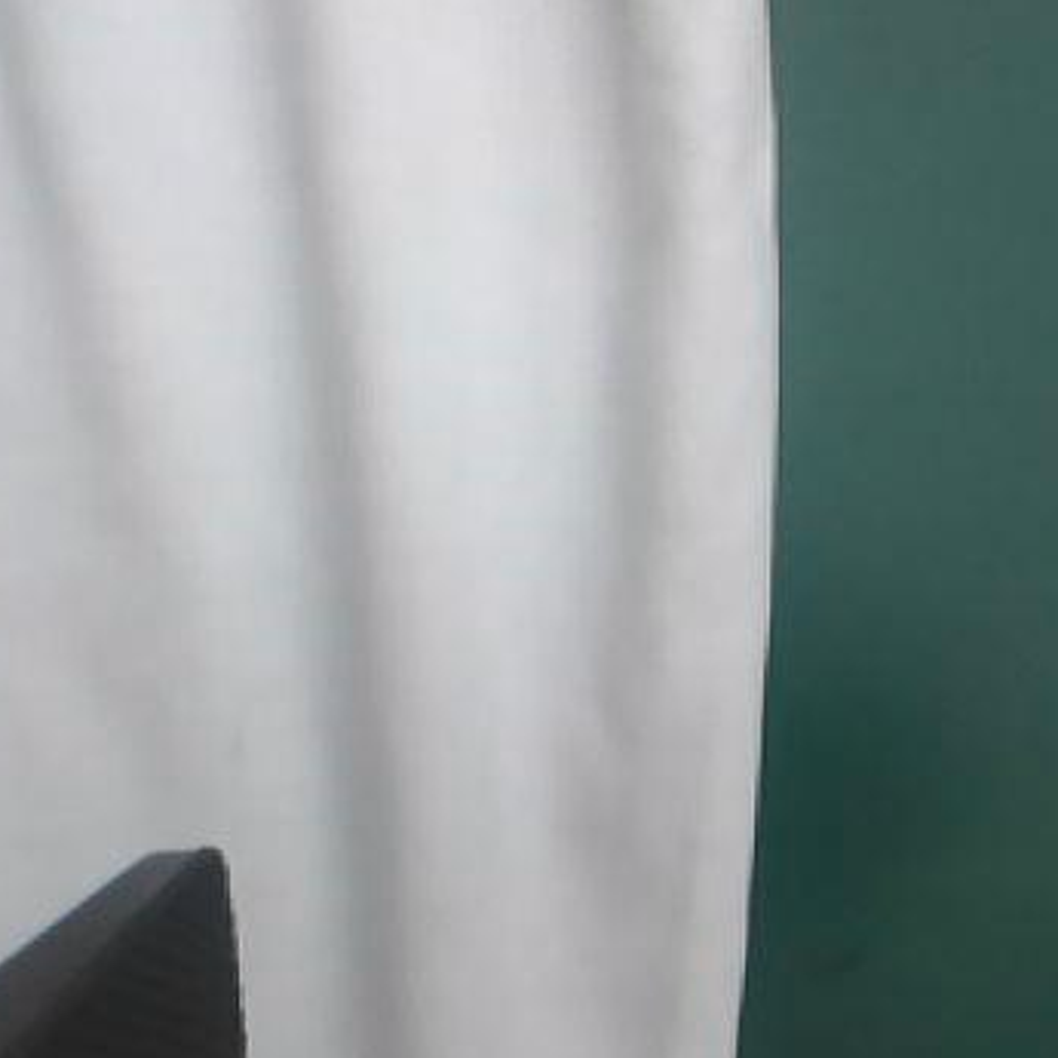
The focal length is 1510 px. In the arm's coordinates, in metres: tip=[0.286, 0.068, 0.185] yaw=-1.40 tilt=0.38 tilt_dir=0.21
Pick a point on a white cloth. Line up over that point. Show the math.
White cloth: pixel (222, 314)
Going straight down, the gripper lands at: (659, 786)
Error right in the image ≈ -0.065 m
Error up in the image ≈ 0.067 m
Image right, in the arm's axes = (cos(yaw), sin(yaw)) = (cos(-1.40), sin(-1.40)) = (0.170, -0.985)
Image up, in the arm's axes = (-sin(yaw), cos(yaw)) = (0.985, 0.170)
Move = error right · image right + error up · image up = -0.065 · (0.170, -0.985) + 0.067 · (0.985, 0.170) = (0.055, 0.075) m
New position = tip + move = (0.286, 0.068) + (0.055, 0.075) = (0.341, 0.143) m
Distance to move = √(0.055² + 0.075²) = 0.093 m
Already lined up (within 0.02 m)? 0.093 ≥ 0.02, so no
